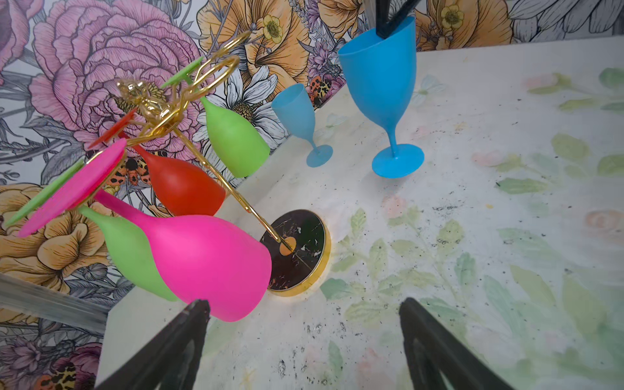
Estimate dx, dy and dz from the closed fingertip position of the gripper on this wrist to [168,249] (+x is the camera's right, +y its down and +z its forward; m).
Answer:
(-0.108, -0.005, 0.082)

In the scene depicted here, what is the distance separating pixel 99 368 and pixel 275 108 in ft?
2.131

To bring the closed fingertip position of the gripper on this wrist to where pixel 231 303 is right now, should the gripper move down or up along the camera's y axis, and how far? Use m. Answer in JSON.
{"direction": "down", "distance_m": 0.050}

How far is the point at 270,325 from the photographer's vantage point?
0.351 metres

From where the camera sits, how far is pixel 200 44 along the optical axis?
21.19 inches

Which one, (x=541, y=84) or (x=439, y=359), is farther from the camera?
(x=541, y=84)

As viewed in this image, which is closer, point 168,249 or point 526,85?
point 168,249

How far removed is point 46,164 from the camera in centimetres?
47.1

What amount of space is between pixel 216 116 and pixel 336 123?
0.371 m

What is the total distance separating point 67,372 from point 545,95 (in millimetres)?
1076

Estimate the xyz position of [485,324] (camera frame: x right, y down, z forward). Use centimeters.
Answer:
(19.5, 13.8, 23.6)

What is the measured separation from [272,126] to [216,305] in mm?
582

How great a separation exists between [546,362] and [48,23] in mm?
853

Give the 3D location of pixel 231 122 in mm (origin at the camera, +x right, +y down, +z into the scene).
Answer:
(-114, -97, 346)

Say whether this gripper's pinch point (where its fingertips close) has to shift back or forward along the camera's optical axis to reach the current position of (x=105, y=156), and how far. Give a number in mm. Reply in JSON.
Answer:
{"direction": "forward", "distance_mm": 49}

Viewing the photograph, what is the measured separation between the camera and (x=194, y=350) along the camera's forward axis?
0.273 ft

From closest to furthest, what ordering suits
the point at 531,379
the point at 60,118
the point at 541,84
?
the point at 531,379, the point at 541,84, the point at 60,118

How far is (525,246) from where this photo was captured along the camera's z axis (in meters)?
0.260

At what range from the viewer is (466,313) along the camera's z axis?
0.249m

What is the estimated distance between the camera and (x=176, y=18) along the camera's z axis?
0.500 metres

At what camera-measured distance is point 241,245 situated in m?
0.213

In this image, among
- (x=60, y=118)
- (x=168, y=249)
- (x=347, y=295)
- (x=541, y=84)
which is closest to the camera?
(x=168, y=249)

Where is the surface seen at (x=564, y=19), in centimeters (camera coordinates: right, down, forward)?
(54.1, -32.5, 45.6)

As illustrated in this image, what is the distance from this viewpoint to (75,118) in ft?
1.545

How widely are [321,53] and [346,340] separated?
2.388 feet

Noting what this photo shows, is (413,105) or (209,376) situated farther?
(413,105)

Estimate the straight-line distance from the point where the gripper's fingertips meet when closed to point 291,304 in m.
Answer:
0.292
